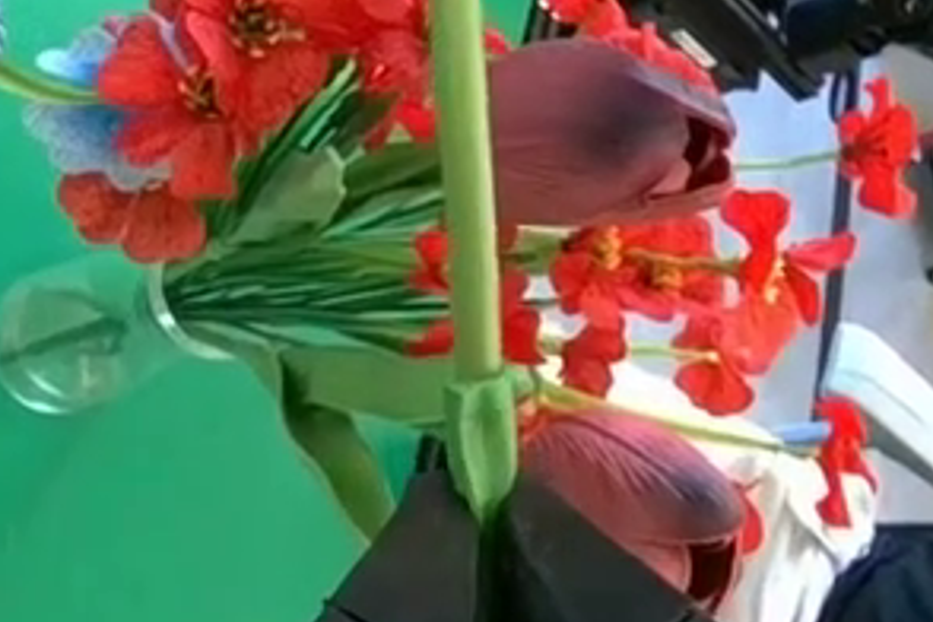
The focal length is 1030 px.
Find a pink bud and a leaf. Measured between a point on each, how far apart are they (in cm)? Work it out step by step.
Pink bud: at (614, 134), depth ≈ 17.1 cm
Leaf: at (296, 204), depth ≈ 22.9 cm
Gap in the image plane ≈ 5.8 cm
Depth gap = 22.9 − 17.1 = 5.8 cm
Distance = √(gap in the image plane² + depth gap²) = √(5.8² + 5.8²) = 8.2 cm
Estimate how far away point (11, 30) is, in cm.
44.5
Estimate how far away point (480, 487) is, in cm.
9.6
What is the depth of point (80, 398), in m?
0.435
